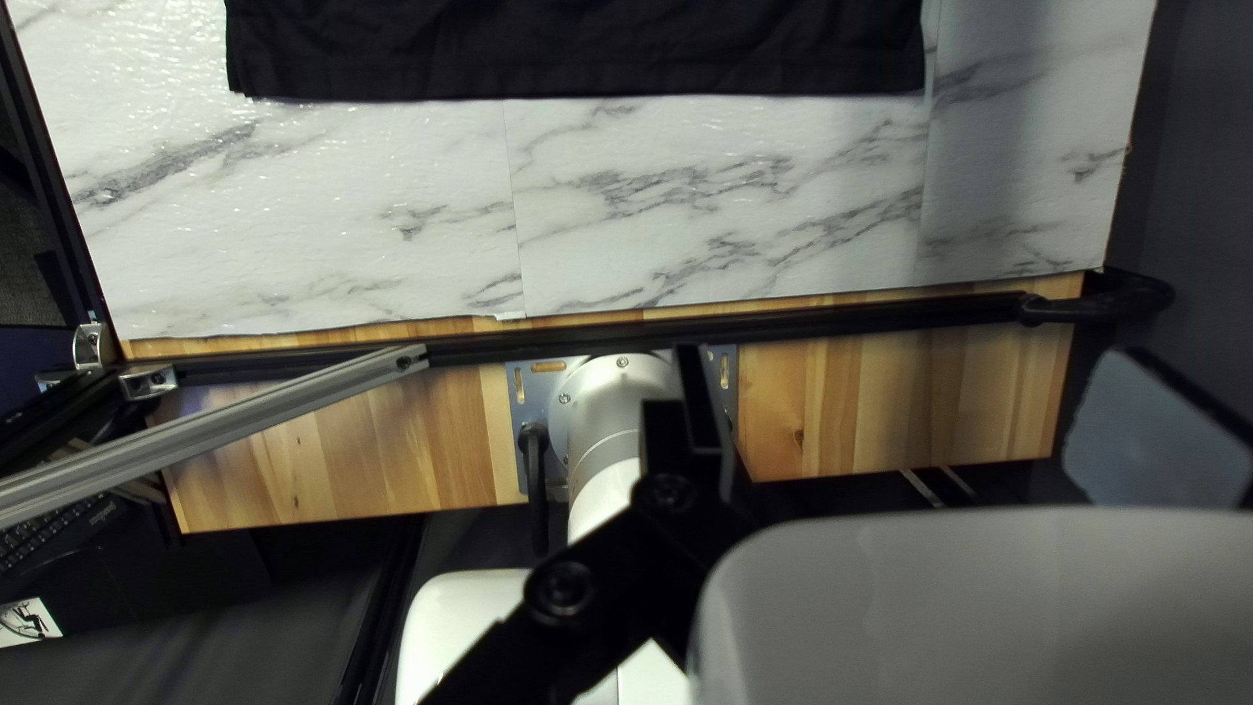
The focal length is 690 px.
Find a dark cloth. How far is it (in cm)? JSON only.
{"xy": [315, 49], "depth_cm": 45.6}
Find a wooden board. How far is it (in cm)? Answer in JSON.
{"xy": [920, 397], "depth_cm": 58.5}
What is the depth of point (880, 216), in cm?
52.4
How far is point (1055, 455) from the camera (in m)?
0.613
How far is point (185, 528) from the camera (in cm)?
58.7
